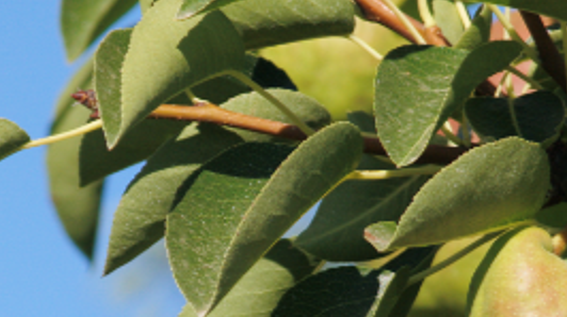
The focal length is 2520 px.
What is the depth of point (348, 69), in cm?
64.4
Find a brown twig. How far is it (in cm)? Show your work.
Pixel: (269, 128)
Edges: (77, 98), (461, 154)
Size in the image = √((461 - 77)² + (154 - 98)²) = 388 px
True size ≈ 7.8 cm
Depth = focal length × true size / size in the image = 2520 × 7.8 / 388 = 50.7 cm
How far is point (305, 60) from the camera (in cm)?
64.8
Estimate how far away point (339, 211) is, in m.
0.52
